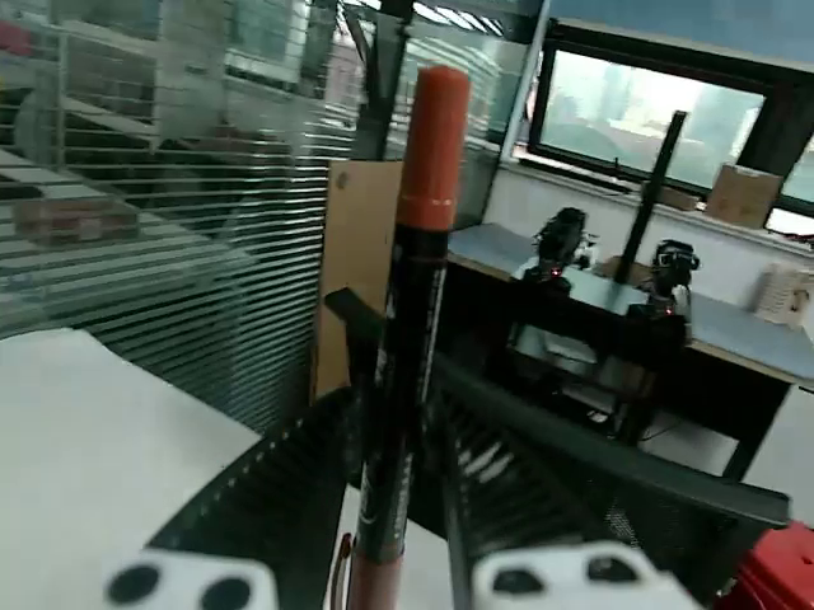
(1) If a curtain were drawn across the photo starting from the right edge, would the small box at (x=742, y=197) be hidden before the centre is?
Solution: yes
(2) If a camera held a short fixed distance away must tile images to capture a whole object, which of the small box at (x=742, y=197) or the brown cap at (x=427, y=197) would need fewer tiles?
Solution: the brown cap
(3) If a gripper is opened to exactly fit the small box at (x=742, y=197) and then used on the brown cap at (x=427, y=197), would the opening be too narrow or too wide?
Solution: too wide
